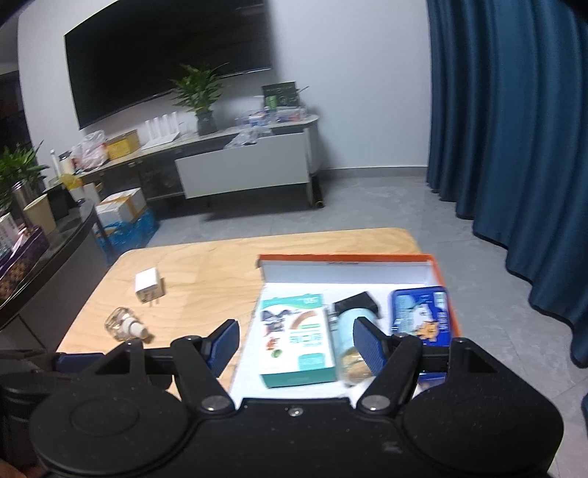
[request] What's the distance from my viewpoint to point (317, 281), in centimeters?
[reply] approx. 36cm
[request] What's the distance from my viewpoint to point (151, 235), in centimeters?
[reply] approx. 133cm
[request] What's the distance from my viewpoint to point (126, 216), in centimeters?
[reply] approx. 114cm
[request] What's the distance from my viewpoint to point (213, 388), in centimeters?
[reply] approx. 6cm
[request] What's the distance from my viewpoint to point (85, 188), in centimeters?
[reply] approx. 118cm
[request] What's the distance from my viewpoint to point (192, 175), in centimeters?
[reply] approx. 115cm
